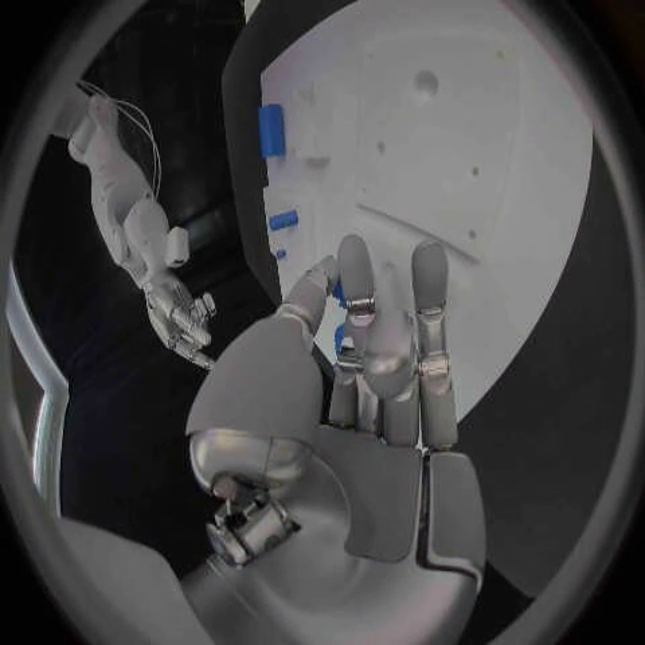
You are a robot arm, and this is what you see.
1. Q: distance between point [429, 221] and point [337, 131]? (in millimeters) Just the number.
100
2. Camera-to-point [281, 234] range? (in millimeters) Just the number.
257
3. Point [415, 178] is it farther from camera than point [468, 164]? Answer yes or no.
Yes.
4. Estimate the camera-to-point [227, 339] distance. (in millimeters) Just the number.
875
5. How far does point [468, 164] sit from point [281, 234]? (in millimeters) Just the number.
242
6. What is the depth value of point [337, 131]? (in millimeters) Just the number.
122
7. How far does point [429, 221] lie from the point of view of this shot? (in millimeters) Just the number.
97
